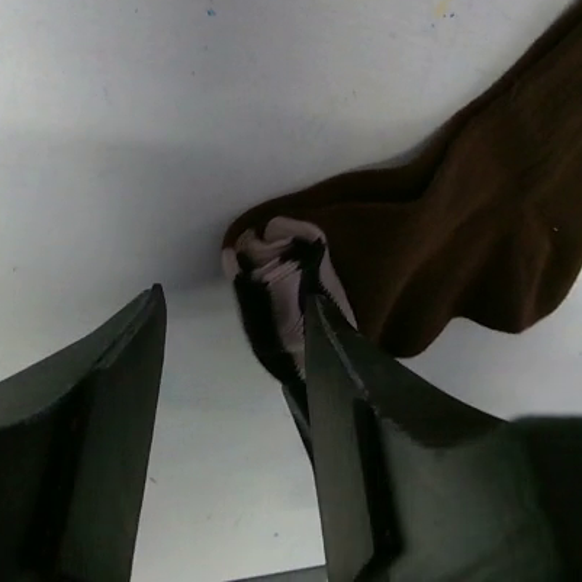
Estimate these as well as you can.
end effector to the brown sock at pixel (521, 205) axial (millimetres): 53
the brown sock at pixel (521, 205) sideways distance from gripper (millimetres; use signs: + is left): -96
